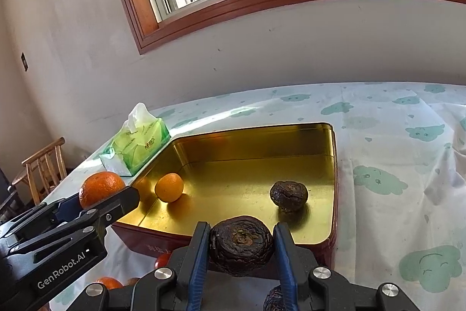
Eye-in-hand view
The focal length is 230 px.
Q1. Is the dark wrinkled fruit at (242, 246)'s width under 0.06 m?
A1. yes

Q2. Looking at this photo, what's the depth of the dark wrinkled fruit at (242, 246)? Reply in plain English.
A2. The depth of the dark wrinkled fruit at (242, 246) is 10.6 cm.

